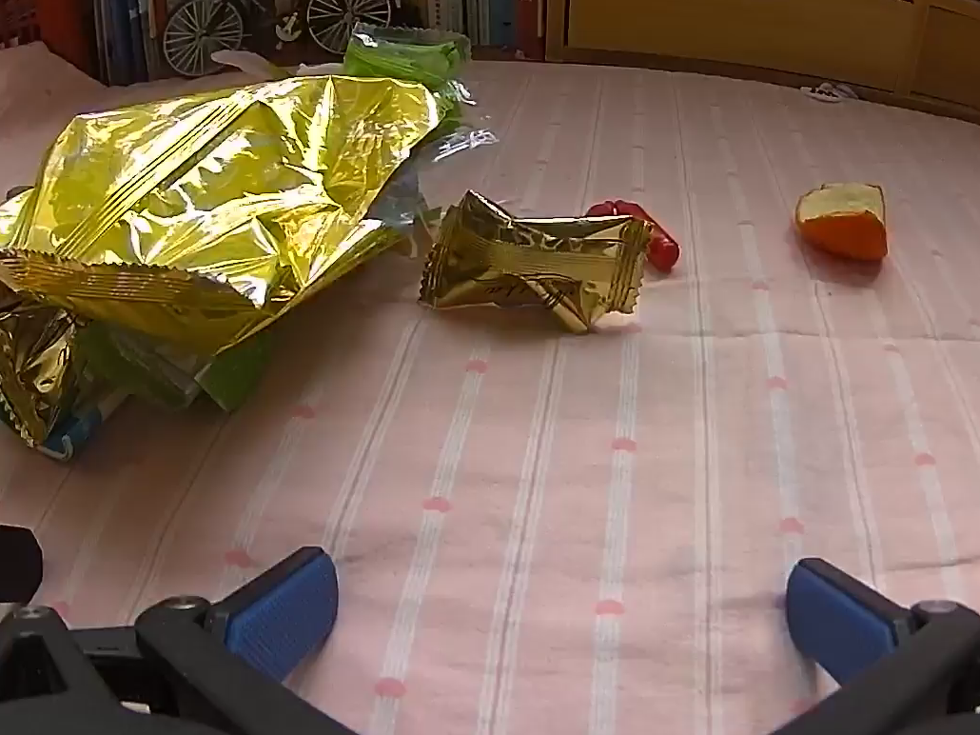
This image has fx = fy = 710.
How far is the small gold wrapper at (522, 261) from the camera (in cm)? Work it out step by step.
Real size ~ 6.6 cm
Endpoints: (431, 248), (642, 280)
Apparent size = sqrt((642 - 431)**2 + (280 - 248)**2) = 213 px
Depth = focal length * real size / apparent size = 710 * 6.6 / 213 = 22.0 cm
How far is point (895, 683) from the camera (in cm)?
6.9
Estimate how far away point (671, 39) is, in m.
0.424
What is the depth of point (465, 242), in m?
0.210
